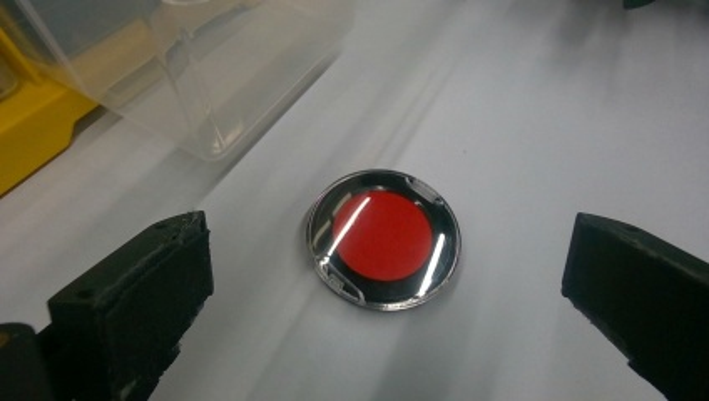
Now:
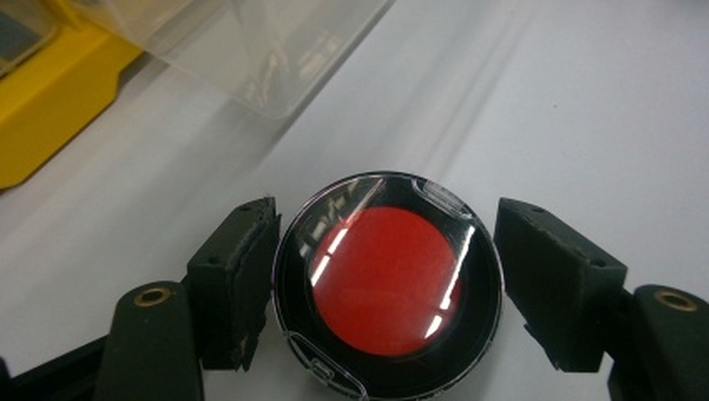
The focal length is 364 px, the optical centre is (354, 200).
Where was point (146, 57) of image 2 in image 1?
[101, 110]
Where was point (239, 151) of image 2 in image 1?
[182, 191]
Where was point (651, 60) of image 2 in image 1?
[539, 117]
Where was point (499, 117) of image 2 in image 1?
[414, 162]
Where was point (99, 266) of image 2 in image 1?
[35, 297]
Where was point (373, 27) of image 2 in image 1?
[310, 87]
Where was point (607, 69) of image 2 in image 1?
[505, 123]
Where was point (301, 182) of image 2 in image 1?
[237, 218]
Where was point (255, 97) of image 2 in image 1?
[200, 145]
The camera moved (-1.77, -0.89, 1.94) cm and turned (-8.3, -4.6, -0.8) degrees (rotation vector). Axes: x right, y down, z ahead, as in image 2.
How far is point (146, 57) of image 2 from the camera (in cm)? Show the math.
Same point in image 1: (101, 110)
Lens distortion: small
Without the rotation = (101, 110) rotated by (8.3, 4.6, 0.8) degrees = (133, 54)
Shift in x = 133 - 146 = -13 px
Pixels from centre = 133 - 354 = -221 px
Depth = (focal length × move right - pixels from centre × move ahead) / shift = (364 × (-1.77) - (-221) × 1.94) / (-13) = (-644.28 - (-428.74)) / (-13) = -215.54 / (-13) = 16.6 cm
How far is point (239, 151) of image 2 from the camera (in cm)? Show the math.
Same point in image 1: (182, 191)
Lens distortion: small
Without the rotation = (182, 191) rotated by (8.3, 4.6, 0.8) degrees = (215, 137)
Shift in x = 215 - 239 = -24 px
Pixels from centre = 215 - 354 = -139 px
Depth = (focal length × move right - pixels from centre × move ahead) / shift = (364 × (-1.77) - (-139) × 1.94) / (-24) = (-644.28 - (-269.66)) / (-24) = -374.62 / (-24) = 15.6 cm
